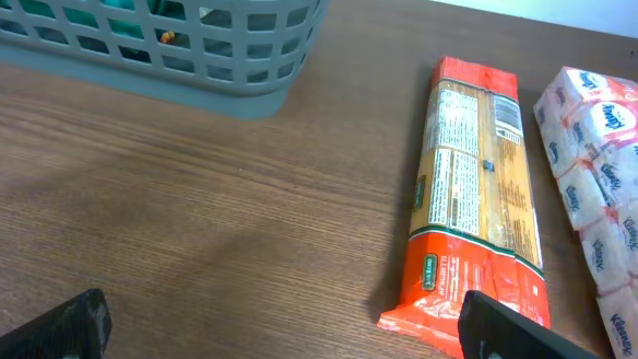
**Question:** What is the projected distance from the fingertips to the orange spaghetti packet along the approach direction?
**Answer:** About 10.6cm, forward only.

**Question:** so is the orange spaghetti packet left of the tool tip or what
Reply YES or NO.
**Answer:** NO.

